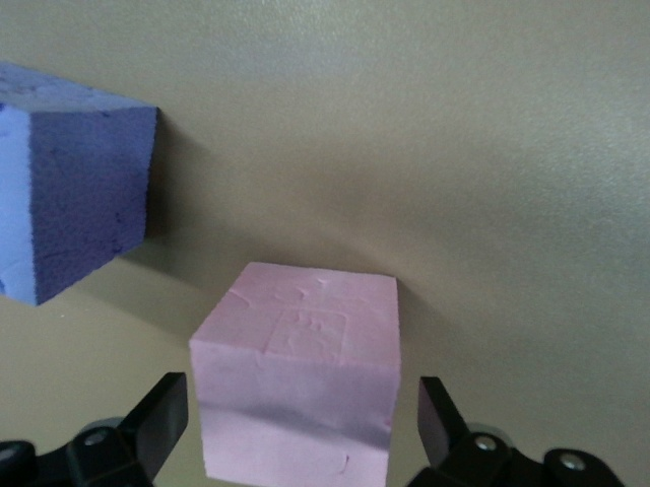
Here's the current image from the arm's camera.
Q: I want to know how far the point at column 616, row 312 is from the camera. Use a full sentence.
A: The distance from the camera to the point at column 616, row 312 comes out to 0.156 m.
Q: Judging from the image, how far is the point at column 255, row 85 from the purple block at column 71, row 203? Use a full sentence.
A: The actual distance between the point at column 255, row 85 and the purple block at column 71, row 203 is close to 0.073 m.
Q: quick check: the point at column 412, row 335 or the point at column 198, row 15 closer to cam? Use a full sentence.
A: Of the two, the point at column 412, row 335 and the point at column 198, row 15, the one nearest the camera is the point at column 198, row 15.
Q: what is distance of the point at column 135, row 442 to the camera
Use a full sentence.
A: The z-distance from the camera to the point at column 135, row 442 is 0.114 m.
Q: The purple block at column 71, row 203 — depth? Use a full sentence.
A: The depth at the purple block at column 71, row 203 is 0.122 m.
